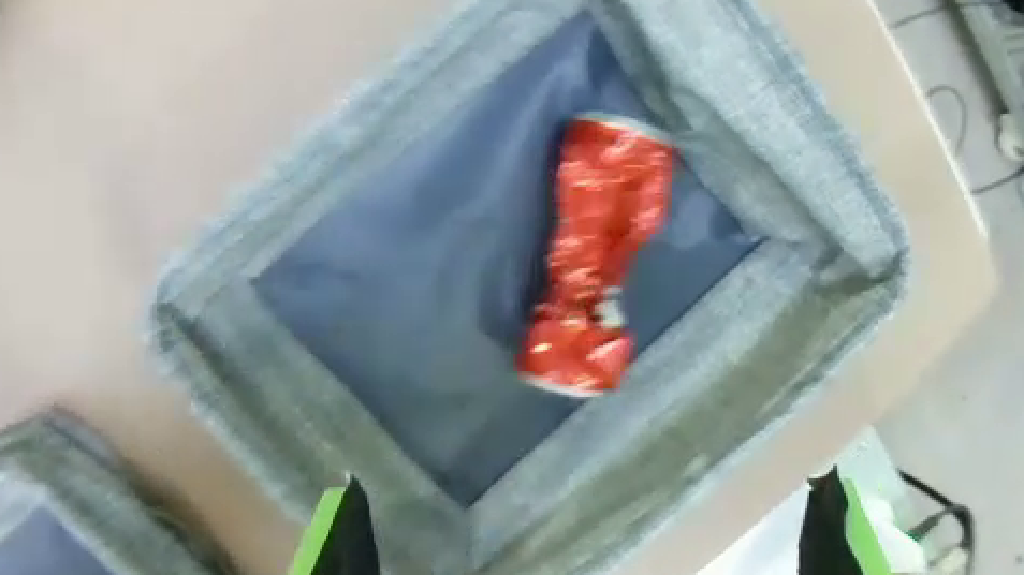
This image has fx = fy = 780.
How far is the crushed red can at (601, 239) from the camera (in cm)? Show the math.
Actual size ≈ 12.5 cm
Opposite edges: (570, 393), (627, 118)
Size in the image = √((627 - 570)² + (393 - 118)²) = 281 px
Depth = focal length · actual size / size in the image = 780 · 12.5 / 281 = 34.7 cm
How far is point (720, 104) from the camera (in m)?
0.33
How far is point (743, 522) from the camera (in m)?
0.44
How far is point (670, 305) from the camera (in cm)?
40.1
